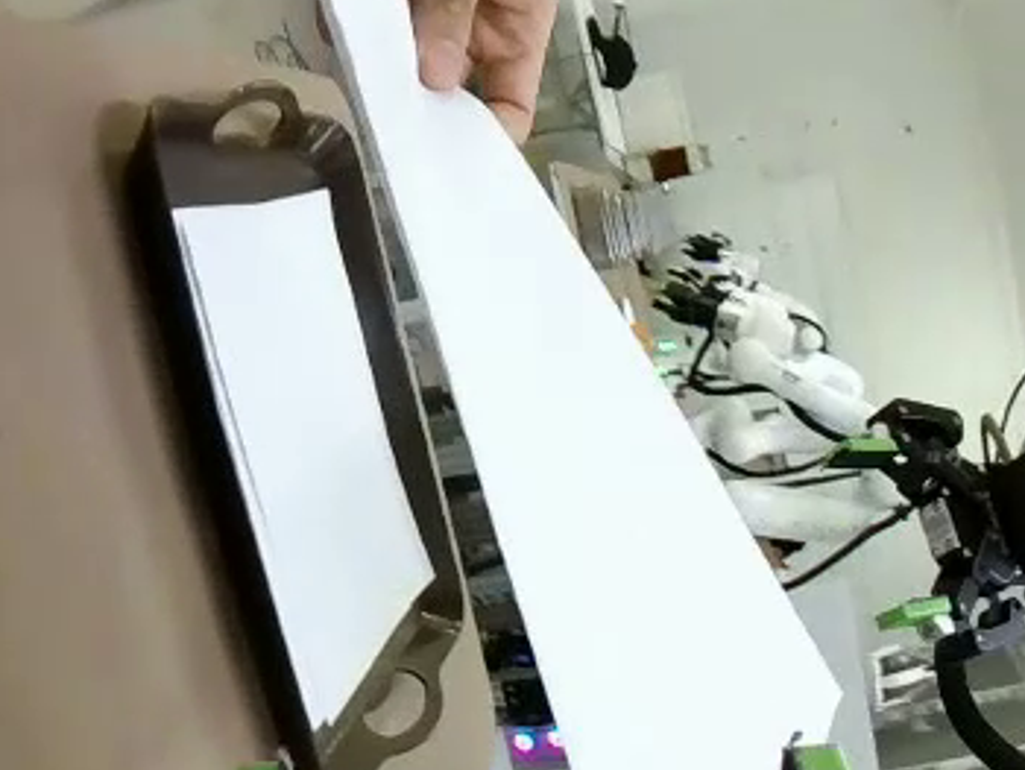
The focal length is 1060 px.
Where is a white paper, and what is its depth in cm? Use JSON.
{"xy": [297, 399], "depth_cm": 62.6}
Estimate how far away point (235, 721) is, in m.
0.51
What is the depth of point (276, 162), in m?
0.64
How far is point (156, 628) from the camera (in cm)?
45.7
